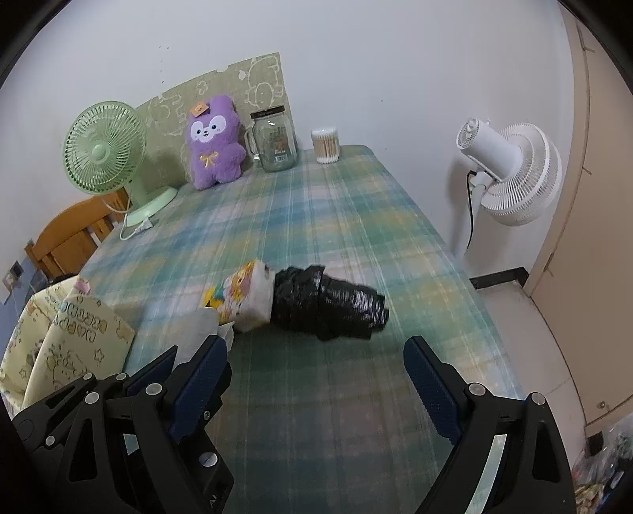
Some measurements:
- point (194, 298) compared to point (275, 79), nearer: Point (194, 298).
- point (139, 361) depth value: 19.3 centimeters.
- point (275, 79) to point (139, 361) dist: 60.5 centimeters.
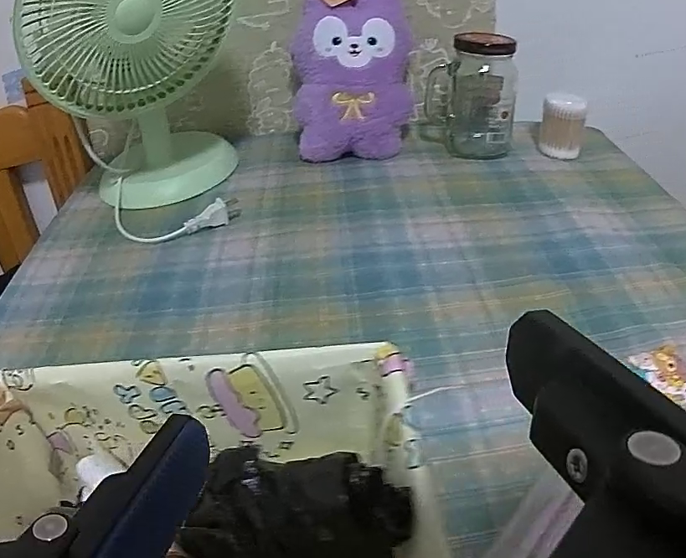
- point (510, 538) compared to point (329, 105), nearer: Point (510, 538).
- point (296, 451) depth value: 23.4 centimeters.
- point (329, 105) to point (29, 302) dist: 37.1 centimeters.
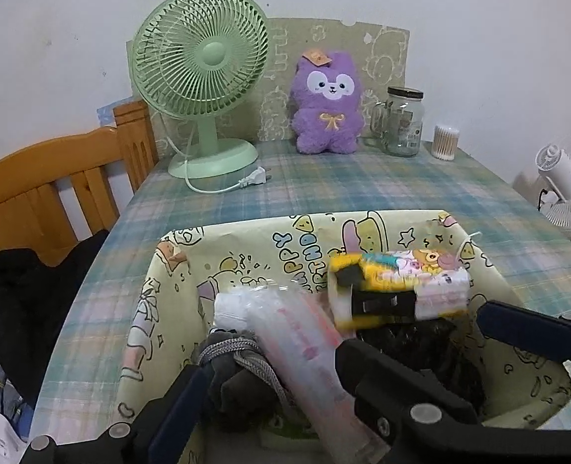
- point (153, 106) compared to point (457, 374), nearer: Point (457, 374).
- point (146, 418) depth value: 6.9 centimeters.
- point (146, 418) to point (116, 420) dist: 3.1 centimeters.
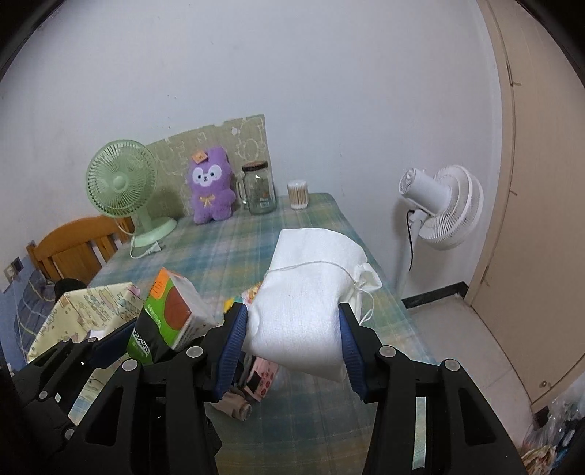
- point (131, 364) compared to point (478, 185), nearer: Point (131, 364).
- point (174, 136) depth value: 57.9 centimeters.
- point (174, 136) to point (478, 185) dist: 94.8 centimeters.
